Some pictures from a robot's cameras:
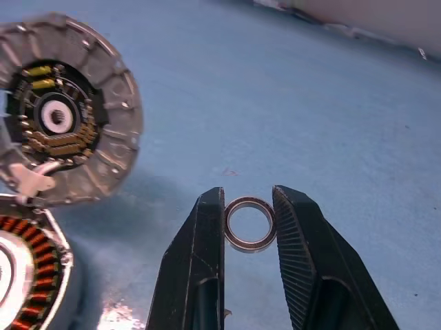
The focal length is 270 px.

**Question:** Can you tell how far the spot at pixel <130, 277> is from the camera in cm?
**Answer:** 17.2 centimeters.

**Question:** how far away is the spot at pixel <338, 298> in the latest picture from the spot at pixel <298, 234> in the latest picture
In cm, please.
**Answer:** 1.8 centimeters.

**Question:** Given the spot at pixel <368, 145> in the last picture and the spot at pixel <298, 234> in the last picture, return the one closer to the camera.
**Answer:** The spot at pixel <298, 234> in the last picture.

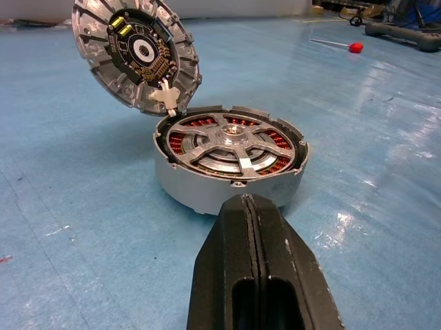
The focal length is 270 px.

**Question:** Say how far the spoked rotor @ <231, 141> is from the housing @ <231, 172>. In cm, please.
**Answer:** 2.5 centimeters.

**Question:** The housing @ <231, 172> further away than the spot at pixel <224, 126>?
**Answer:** Nope.

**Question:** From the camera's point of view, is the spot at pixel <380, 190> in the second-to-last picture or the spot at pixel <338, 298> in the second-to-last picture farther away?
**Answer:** The spot at pixel <380, 190> in the second-to-last picture.

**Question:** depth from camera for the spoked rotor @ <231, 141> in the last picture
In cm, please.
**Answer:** 16.1 centimeters.

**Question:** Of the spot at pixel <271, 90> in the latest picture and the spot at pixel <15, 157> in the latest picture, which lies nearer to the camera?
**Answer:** The spot at pixel <15, 157> in the latest picture.

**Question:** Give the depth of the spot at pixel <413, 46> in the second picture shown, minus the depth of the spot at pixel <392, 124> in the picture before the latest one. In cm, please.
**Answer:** 41.2 centimeters.

